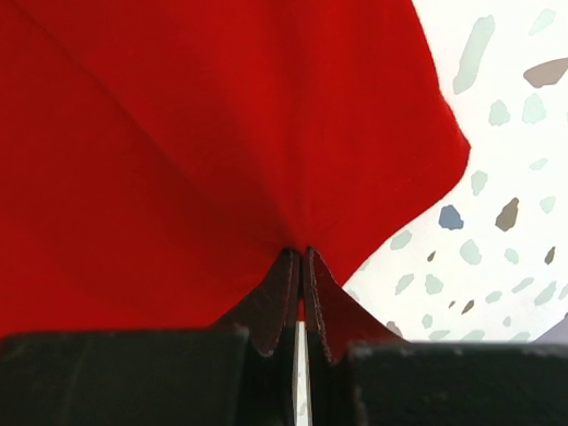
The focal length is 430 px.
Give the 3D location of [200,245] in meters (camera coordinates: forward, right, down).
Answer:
(0.166, -0.032, 0.012)

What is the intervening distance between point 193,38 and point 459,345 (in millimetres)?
119

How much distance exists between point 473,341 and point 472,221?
19.8 cm

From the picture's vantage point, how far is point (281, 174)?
6.04 inches

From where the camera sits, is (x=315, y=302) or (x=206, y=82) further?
(x=206, y=82)

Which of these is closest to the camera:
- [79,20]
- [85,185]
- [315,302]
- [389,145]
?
[315,302]

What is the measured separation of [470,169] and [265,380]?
0.18 metres

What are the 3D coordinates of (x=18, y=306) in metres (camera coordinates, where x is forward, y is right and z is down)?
(0.155, -0.094, 0.033)

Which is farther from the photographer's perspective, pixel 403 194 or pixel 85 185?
pixel 403 194

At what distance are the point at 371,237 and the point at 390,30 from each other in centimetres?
8.4

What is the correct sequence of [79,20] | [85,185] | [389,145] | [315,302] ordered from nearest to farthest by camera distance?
[315,302], [79,20], [85,185], [389,145]

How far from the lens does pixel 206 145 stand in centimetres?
14.3

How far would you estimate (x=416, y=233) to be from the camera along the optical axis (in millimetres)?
205

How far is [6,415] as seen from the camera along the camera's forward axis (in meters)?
0.03

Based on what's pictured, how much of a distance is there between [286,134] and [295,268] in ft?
0.17

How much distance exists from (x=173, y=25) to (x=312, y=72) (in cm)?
4.7

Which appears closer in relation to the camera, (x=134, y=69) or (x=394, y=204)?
(x=134, y=69)

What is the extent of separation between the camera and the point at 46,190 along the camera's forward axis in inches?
5.54

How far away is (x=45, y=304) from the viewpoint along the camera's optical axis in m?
0.16

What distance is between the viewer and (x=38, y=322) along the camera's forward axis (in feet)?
0.53

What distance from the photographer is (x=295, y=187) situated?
6.19 inches

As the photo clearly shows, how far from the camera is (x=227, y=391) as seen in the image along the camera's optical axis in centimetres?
3.3

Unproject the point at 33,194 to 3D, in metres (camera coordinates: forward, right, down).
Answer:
(0.140, -0.080, -0.006)
